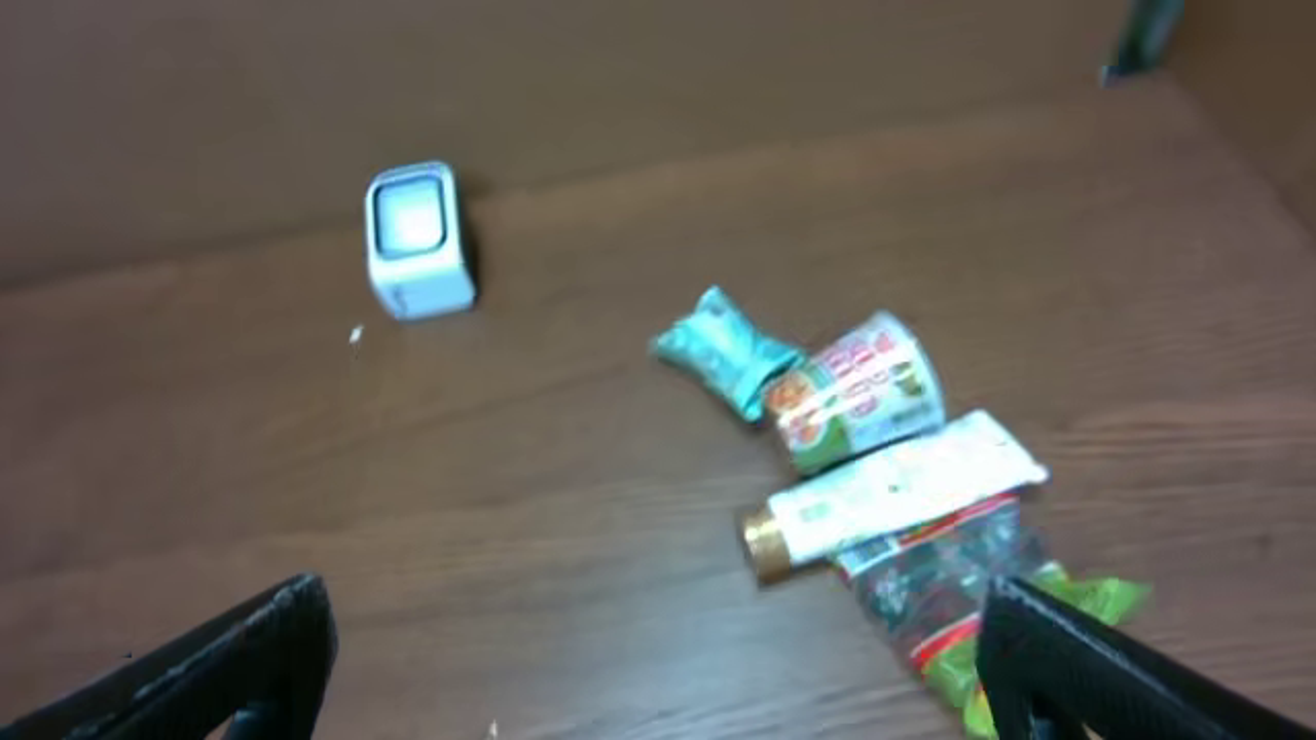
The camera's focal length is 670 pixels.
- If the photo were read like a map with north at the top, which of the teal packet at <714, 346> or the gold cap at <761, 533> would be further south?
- The gold cap.
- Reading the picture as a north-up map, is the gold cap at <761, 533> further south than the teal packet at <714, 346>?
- Yes.
